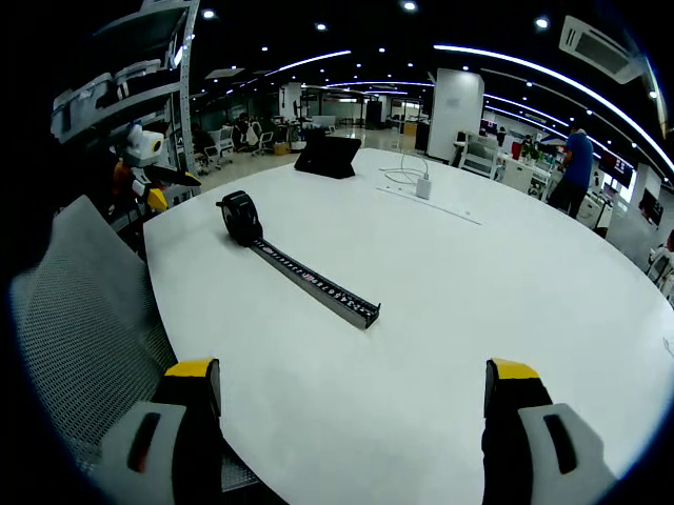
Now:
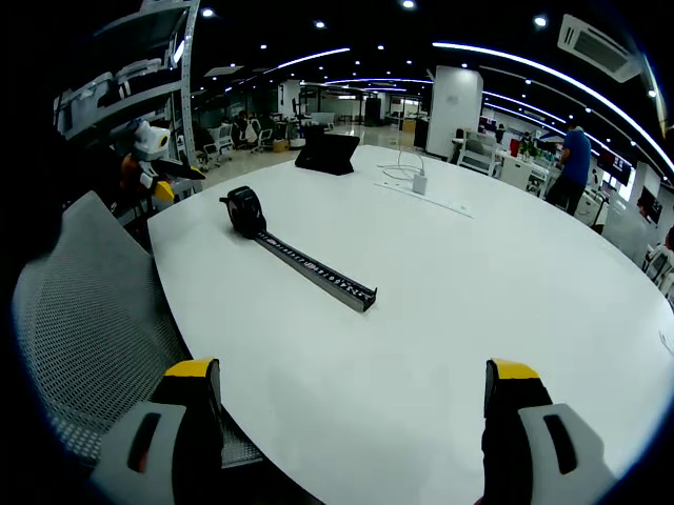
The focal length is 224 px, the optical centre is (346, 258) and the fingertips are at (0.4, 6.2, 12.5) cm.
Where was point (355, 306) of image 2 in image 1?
[357, 323]
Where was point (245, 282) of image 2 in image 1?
[240, 294]
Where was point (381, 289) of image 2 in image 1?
[385, 305]
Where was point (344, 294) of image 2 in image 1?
[345, 309]
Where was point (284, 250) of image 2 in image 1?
[281, 260]
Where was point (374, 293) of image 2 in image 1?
[377, 308]
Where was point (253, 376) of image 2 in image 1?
[248, 395]
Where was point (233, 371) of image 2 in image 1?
[229, 388]
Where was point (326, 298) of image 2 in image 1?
[326, 313]
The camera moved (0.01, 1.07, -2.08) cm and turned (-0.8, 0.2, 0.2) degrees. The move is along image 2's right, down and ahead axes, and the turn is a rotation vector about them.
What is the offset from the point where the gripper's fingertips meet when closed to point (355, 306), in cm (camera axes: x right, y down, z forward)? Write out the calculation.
Match in image 1: (357, 323)
Lens distortion: small
Corrected for the turn = (357, 323) rotated by (0.8, -0.2, -0.2) degrees = (356, 320)
Parallax in y = 320 - 306 = 14 px
Pixels from centre = 320 - 258 = 62 px
Depth = (focal length · move down - pixels from centre · move ahead) / parallax = (224 · 1.07 - 62 · (-2.08)) / 14 = (239.68 - (-128.96)) / 14 = 368.64 / 14 = 26.3 cm
Right of the camera = (x - centre x) · depth / focal length = (355 - 346) · 26.3 / 224 = 1.1 cm
Down from the camera = (y - centre y) · depth / focal length = (306 - 258) · 26.3 / 224 = 5.6 cm
From the fingertips = (right, down, depth) - fingertips = (1.1, 5.6, 26.3) - (0.4, 6.2, 12.5) = (0.7, -0.6, 13.8) cm
Between the fingers? no
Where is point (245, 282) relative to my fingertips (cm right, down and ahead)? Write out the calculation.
Match in image 1: (240, 294)
Lens distortion: small
Corrected for the turn = (240, 294) rotated by (0.8, -0.2, -0.2) degrees = (239, 291)
Parallax in y = 291 - 282 = 9 px, too small to triangulate
Estimated depth ≈ 29.8 cm
Right of the camera ≈ -14.4 cm
Down from the camera ≈ 3.4 cm
From the fingertips = (right, down, depth) - fingertips = (-14.4, 3.4, 29.8) - (0.4, 6.2, 12.5) = (-14.8, -2.8, 17.3) cm
Between the fingers? no
